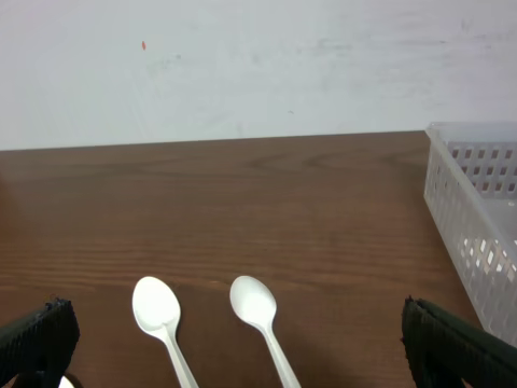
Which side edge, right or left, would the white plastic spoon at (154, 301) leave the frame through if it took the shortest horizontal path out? left
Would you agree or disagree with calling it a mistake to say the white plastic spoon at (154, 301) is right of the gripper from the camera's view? agree
